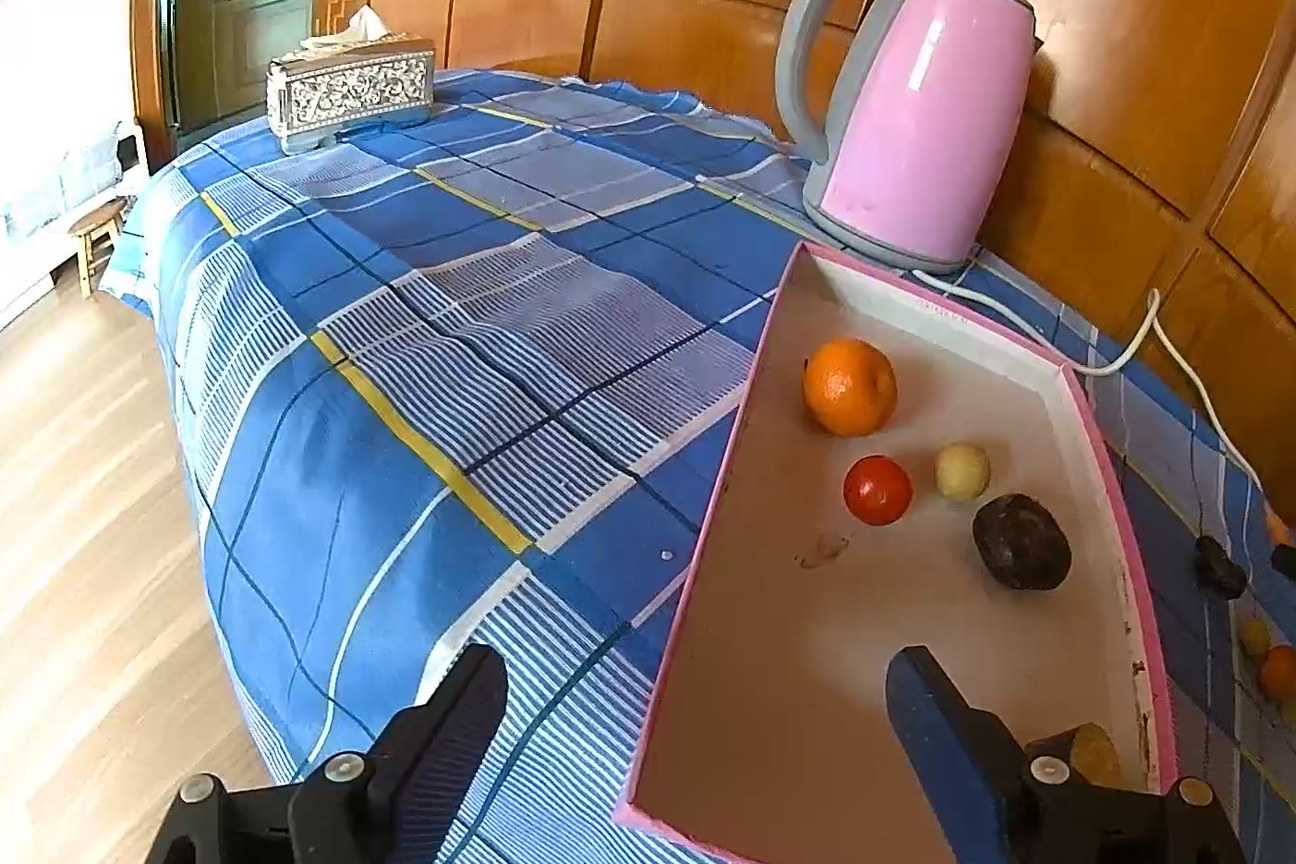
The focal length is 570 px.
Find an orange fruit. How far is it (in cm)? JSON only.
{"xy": [850, 387], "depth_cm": 21.4}
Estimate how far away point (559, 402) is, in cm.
21.5
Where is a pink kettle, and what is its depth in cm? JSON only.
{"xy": [922, 110], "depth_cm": 29.4}
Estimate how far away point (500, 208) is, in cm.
32.8
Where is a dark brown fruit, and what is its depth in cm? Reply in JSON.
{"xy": [1021, 541], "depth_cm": 19.1}
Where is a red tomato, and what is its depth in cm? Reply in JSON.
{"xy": [878, 491], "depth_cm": 19.4}
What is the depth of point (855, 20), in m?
0.414
